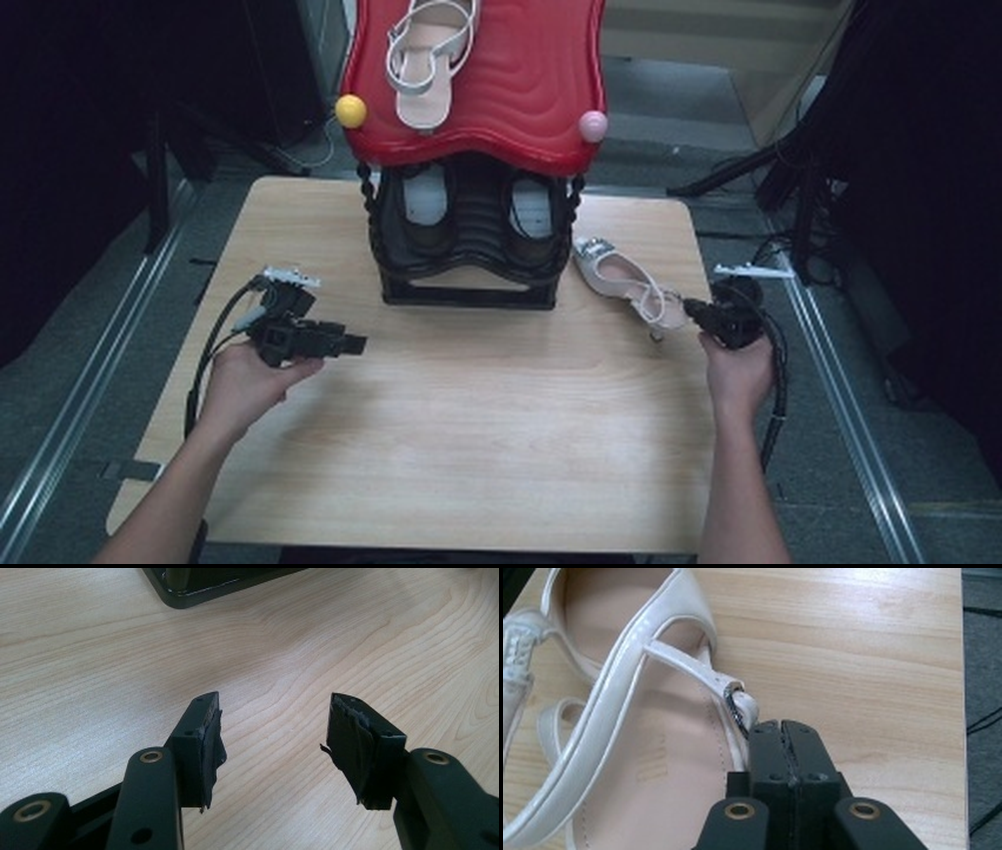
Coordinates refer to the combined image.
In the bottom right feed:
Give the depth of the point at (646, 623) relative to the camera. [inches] That's 5.3 inches.
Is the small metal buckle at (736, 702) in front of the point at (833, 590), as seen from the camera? Yes.
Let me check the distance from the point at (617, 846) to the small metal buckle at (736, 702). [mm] 80 millimetres or so.
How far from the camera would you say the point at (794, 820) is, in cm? 8.2 centimetres or so.
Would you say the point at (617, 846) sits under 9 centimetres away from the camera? No.
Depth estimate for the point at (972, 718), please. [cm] Approximately 93.8 centimetres.
